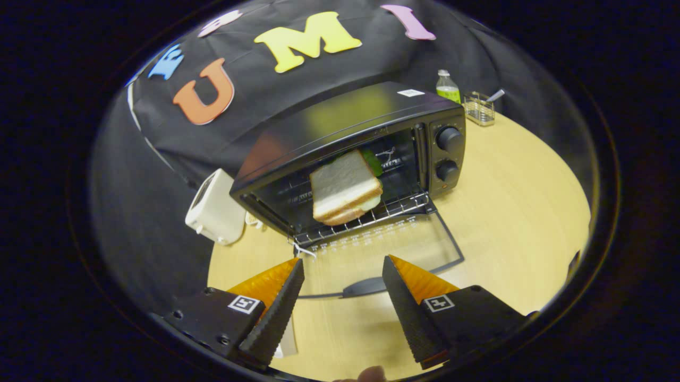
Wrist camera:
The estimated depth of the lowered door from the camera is 0.270 m.
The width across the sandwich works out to 0.103 m.
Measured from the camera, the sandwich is 0.244 m away.
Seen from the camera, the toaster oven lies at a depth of 0.293 m.
